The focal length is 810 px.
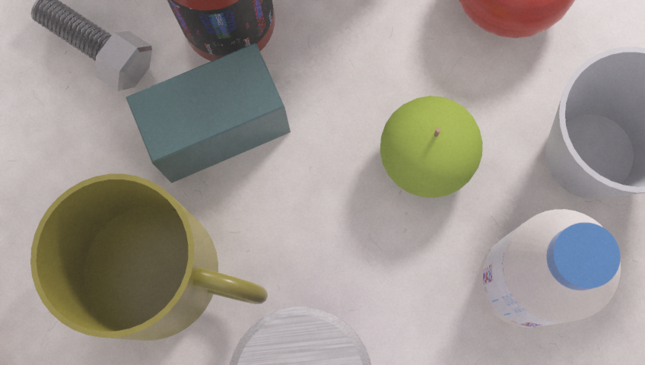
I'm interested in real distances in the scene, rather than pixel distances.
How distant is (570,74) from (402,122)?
0.129 metres

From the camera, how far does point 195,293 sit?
44.2cm

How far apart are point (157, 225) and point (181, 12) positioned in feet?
0.430

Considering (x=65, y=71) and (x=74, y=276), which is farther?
(x=65, y=71)

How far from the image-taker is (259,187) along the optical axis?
50.8 cm

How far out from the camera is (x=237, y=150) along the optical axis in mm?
504

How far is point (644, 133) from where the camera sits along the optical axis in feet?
1.602

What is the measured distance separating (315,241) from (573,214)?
0.162 metres

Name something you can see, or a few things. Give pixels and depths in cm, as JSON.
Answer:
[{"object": "bolt", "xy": [108, 50], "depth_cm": 49.6}, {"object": "mug", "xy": [128, 261], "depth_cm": 49.6}, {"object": "block", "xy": [209, 113], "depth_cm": 46.2}, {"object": "bottle", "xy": [551, 270], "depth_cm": 37.7}]

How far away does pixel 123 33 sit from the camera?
1.659 feet

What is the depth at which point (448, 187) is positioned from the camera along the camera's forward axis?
466 mm

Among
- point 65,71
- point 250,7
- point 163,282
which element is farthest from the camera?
point 65,71

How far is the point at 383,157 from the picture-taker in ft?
1.561

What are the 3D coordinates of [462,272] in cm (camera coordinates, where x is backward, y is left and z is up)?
(-49.4, -8.5, -5.5)

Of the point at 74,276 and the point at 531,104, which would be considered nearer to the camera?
the point at 74,276

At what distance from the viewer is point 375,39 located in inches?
20.74

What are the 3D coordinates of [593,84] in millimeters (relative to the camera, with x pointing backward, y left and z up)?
(-468, -156, 57)

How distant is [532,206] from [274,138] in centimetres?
16.5
